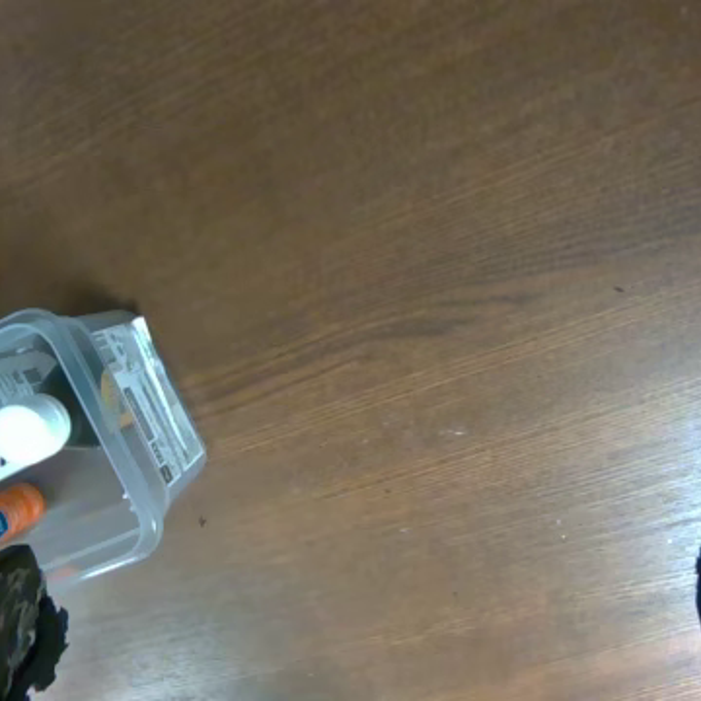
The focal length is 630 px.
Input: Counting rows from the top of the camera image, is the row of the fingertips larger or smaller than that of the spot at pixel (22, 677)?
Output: smaller
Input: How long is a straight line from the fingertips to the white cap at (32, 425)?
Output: 9.4 inches
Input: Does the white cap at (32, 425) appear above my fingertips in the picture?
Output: yes
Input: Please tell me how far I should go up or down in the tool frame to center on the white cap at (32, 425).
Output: down: 3.1 inches
